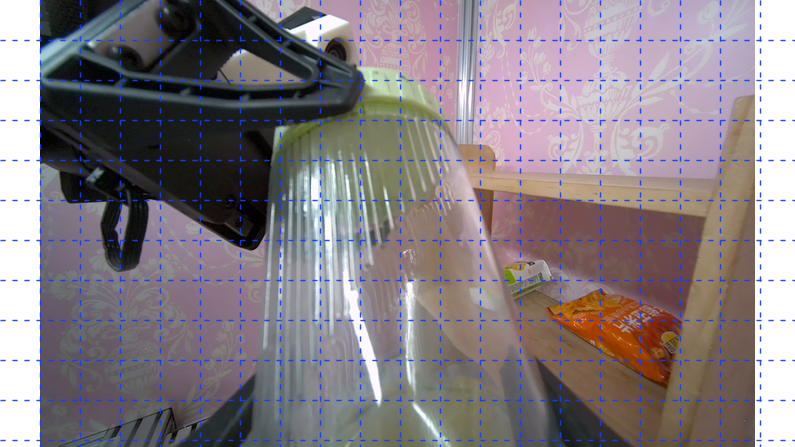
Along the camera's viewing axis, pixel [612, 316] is 0.327 m out.
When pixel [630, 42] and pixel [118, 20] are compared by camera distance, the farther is pixel [630, 42].
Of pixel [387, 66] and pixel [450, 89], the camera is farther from pixel [450, 89].
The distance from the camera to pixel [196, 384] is 0.527 m.
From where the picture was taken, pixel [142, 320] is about 0.470 m away.
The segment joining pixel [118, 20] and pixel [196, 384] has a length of 0.683 m.
